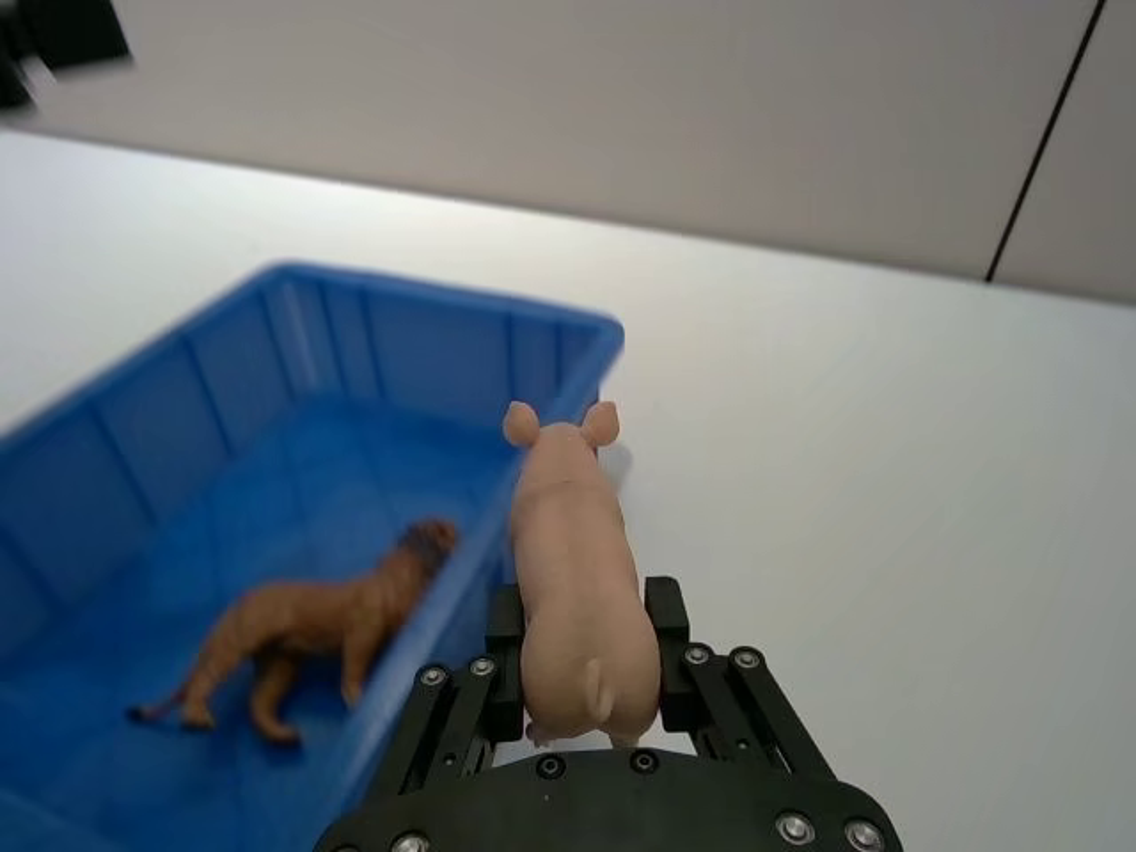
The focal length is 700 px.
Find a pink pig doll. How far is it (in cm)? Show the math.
Pixel: (572, 568)
Endpoints: (517, 577), (636, 568)
Size in the image = sqrt((636 - 517)**2 + (577 - 568)**2) = 119 px
Real size ~ 2.7 cm
Depth = focal length * real size / size in the image = 700 * 2.7 / 119 = 15.9 cm
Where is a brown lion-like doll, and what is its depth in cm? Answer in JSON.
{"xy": [322, 625], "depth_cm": 22.4}
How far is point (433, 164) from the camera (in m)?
0.596
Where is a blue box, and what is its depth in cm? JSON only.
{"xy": [215, 418], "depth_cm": 31.2}
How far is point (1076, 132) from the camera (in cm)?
41.4
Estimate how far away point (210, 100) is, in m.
0.636
